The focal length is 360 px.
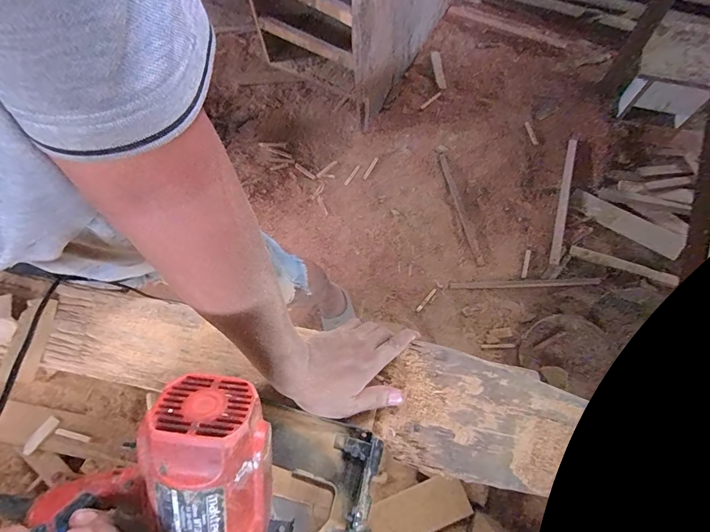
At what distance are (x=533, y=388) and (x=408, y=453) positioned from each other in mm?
170

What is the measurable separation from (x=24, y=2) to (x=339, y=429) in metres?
0.413

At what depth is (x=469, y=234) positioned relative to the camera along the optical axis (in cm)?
135.2

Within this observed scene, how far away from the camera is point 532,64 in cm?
164.6

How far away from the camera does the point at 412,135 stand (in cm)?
152.8

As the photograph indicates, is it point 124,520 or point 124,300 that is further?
point 124,300

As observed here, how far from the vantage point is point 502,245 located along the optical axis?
1.325 metres

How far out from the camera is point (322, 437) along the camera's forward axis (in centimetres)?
41.6

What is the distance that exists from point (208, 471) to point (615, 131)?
1.763 meters

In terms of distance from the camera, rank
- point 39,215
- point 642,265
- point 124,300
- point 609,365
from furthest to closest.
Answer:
point 642,265 > point 609,365 > point 124,300 > point 39,215

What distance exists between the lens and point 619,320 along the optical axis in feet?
3.808

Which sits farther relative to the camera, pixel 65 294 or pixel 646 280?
pixel 646 280

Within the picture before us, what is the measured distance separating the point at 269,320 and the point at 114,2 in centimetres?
24.4

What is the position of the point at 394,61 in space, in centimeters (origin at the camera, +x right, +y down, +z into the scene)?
(15.7, -81.2, 144.6)

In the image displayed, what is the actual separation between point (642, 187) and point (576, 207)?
0.795ft

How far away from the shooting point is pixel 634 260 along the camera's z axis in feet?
4.129

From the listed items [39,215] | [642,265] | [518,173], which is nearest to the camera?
[39,215]

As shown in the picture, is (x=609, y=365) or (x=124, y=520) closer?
(x=124, y=520)

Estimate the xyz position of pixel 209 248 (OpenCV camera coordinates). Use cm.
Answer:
(-10.1, -1.2, 25.2)

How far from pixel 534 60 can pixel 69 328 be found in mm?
1952

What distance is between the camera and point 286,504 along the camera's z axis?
396mm

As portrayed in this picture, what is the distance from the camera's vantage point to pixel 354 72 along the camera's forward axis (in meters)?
1.332

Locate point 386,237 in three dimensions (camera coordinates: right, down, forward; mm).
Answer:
(117, -107, 1346)
